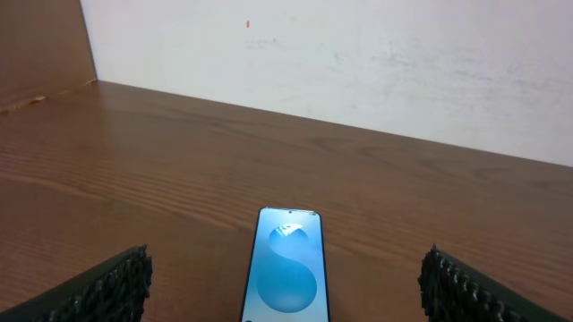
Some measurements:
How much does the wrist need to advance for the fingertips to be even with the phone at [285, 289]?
0.114 metres
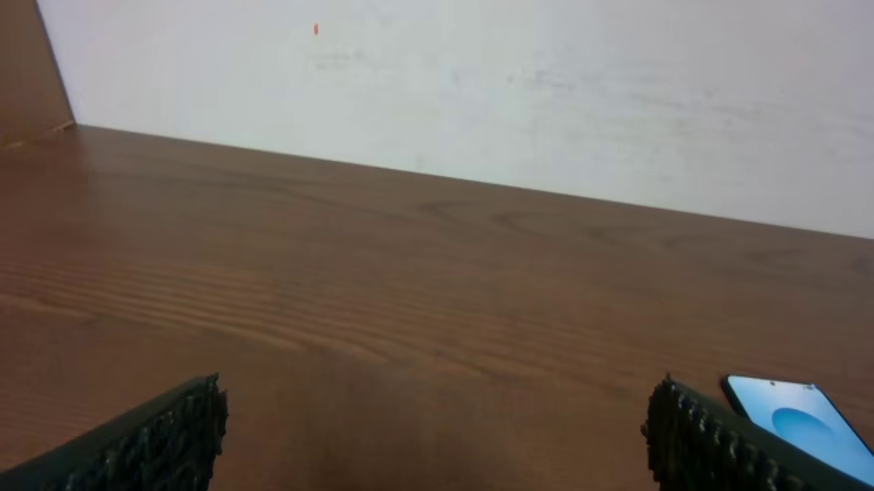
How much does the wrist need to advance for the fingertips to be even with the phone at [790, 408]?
0.164 metres
